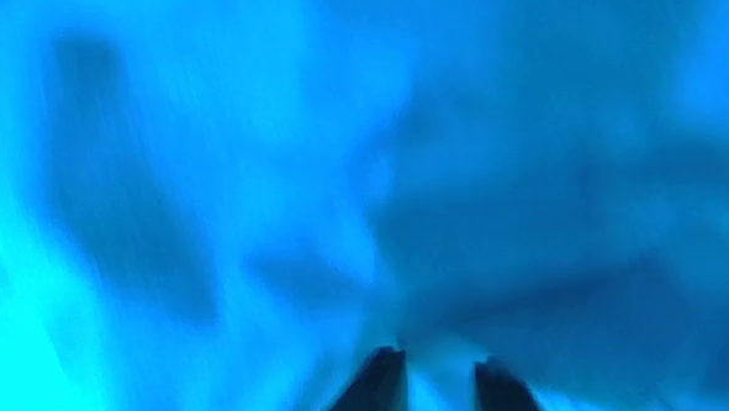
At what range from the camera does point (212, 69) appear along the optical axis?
0.407 feet

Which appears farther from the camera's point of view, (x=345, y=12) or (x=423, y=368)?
(x=423, y=368)

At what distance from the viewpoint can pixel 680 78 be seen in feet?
0.370

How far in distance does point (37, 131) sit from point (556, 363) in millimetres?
99

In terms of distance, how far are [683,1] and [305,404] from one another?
0.104 meters

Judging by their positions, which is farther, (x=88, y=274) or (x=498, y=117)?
(x=88, y=274)

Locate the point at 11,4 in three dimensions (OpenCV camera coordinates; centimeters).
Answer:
(-5.1, -2.9, 12.3)

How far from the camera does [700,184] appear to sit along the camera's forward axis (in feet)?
0.396

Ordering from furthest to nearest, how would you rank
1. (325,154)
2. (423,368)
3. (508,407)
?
(423,368) > (325,154) > (508,407)

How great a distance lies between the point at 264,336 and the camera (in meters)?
0.154

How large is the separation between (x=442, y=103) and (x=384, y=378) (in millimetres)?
45

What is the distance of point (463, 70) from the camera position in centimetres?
11.8

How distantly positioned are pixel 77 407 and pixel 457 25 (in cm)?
11.9

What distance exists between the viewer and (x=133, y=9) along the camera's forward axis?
4.75 inches

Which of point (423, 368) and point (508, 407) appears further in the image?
point (423, 368)

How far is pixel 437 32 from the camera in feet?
0.380

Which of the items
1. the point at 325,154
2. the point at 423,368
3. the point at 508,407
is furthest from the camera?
the point at 423,368

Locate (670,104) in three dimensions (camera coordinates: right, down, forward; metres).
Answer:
(0.045, -0.015, 0.115)

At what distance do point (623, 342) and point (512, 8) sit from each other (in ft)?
0.222

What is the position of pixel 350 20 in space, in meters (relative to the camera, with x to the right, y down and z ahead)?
(-0.002, -0.026, 0.117)

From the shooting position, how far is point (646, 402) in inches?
5.97

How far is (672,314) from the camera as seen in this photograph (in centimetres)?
13.8
